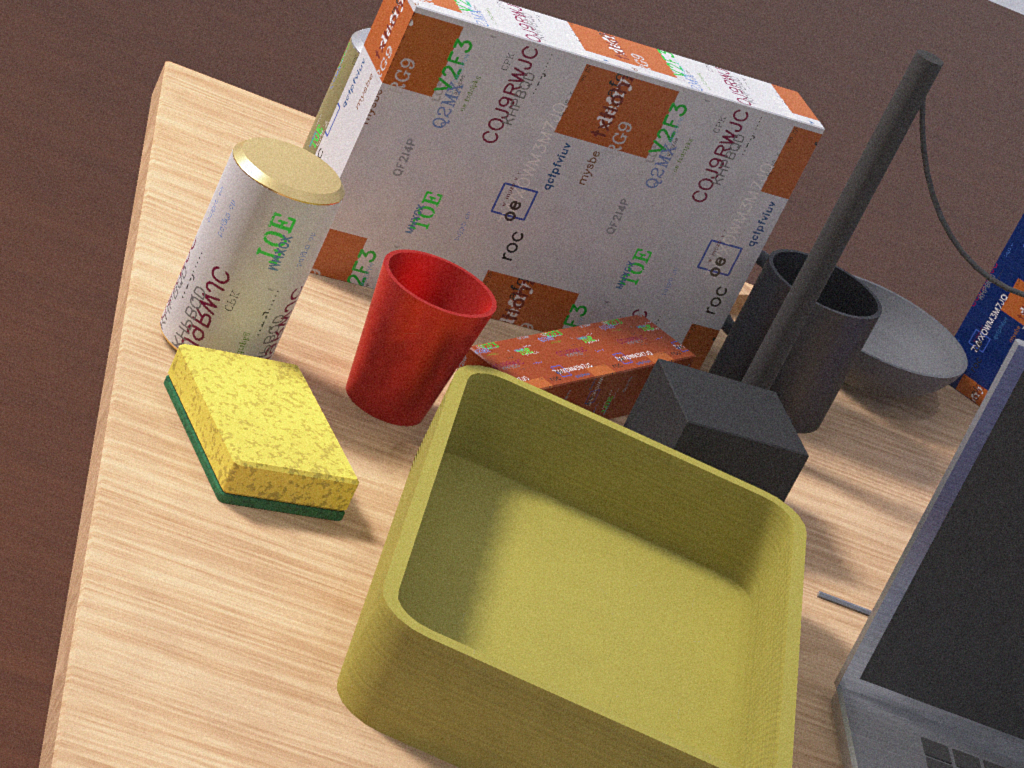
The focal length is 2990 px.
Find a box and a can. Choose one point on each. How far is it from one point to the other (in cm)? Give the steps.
Box: at (559, 167), depth ≈ 183.5 cm
Can: at (253, 249), depth ≈ 162.8 cm
Difference in the image plane ≈ 18.0 cm
Depth difference = 183.5 - 162.8 = 20.7 cm
Distance = sqrt(difference in the image plane^2 + depth difference^2) = sqrt(18.0^2 + 20.7^2) = 27.4 cm
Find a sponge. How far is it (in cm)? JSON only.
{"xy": [260, 433], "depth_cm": 157.1}
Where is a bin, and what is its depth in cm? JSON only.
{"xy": [577, 597], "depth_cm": 161.5}
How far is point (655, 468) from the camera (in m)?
1.688
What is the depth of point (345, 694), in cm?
143.3
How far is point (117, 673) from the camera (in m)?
1.377
